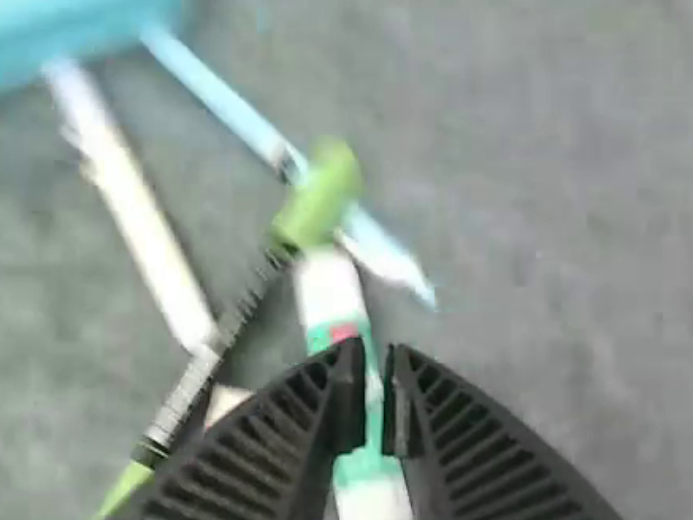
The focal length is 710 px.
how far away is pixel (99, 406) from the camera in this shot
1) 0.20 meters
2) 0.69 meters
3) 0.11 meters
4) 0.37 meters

1) 0.20 meters

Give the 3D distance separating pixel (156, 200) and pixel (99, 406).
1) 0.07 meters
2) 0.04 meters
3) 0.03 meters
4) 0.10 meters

1) 0.07 meters

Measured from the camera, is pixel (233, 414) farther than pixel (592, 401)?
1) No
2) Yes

1) No

